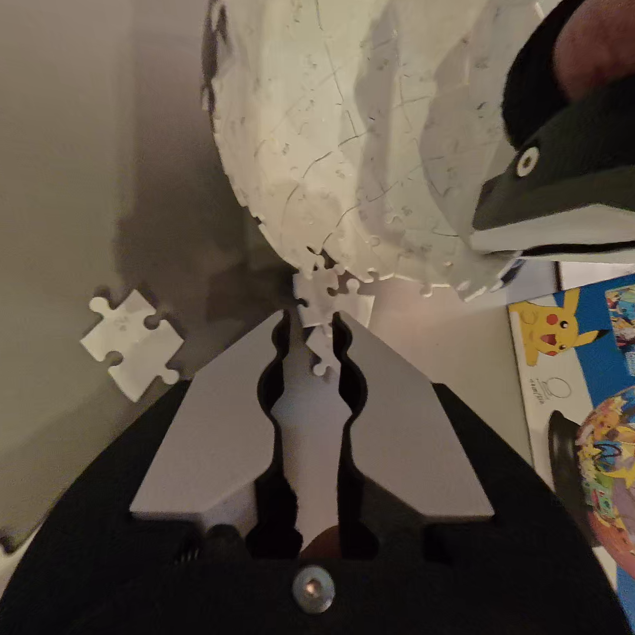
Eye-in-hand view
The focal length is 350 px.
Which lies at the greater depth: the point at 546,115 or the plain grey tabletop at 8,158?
the plain grey tabletop at 8,158

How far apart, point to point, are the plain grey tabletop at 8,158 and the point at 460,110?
165 mm

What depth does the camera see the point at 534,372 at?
220 mm

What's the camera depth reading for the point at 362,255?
173 mm

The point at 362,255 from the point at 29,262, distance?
131 mm

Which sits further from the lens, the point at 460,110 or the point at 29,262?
the point at 460,110

